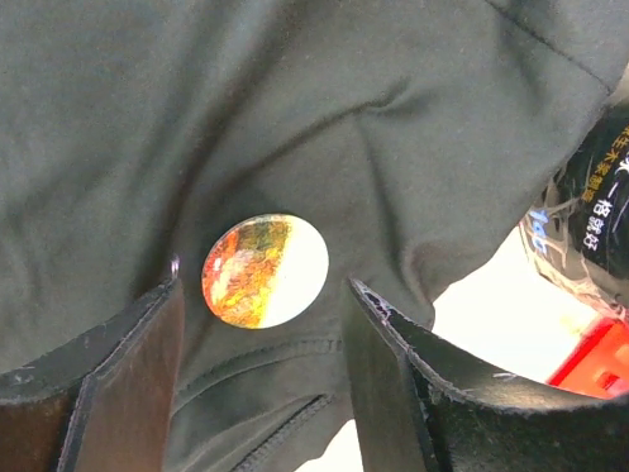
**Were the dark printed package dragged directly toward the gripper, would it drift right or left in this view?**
Left

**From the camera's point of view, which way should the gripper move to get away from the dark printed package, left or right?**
Left

